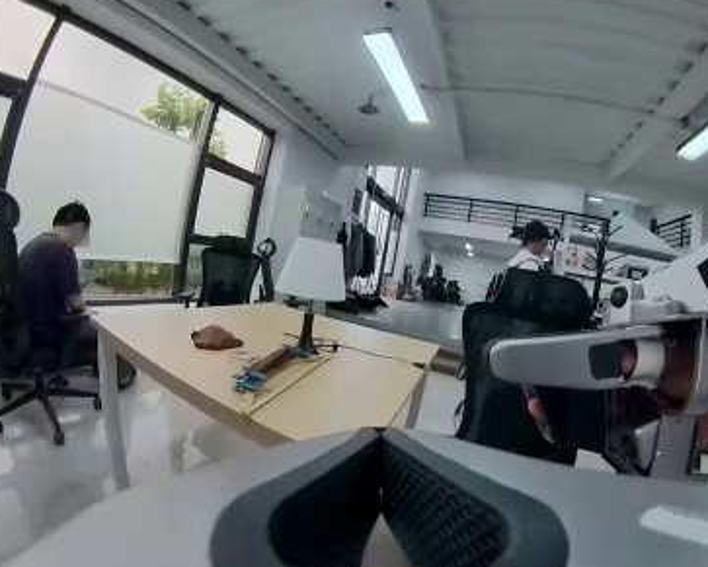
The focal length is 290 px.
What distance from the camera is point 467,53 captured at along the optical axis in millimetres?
1834

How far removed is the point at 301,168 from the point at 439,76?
6.830 feet

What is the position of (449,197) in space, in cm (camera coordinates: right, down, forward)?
(190.7, -173.3, 556.6)

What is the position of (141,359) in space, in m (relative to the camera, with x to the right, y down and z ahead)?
(-0.539, 0.192, 0.647)

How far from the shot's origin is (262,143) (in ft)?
11.031

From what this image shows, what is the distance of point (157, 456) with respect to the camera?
1229mm

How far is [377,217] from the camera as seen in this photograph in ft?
17.208

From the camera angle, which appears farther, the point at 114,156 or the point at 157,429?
the point at 114,156

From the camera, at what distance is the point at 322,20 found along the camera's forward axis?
1.781m

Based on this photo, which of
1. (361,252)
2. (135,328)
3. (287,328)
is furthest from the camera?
(361,252)

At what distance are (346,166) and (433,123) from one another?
179.6 cm

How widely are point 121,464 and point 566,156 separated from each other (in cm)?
465.4

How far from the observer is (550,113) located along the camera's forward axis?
2242 mm

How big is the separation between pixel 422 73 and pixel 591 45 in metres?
1.393

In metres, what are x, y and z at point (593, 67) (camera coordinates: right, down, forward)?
(1.769, -1.632, 1.480)

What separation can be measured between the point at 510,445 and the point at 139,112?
3.277m

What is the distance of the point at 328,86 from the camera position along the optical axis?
9.004 ft

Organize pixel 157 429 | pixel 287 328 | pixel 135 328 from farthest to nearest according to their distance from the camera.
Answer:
pixel 157 429 > pixel 287 328 > pixel 135 328

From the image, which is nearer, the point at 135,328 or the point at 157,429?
the point at 135,328

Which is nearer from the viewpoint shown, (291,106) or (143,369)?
(143,369)

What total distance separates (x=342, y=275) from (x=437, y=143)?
3494 millimetres

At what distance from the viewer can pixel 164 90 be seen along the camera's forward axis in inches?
83.76

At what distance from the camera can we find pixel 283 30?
1925mm
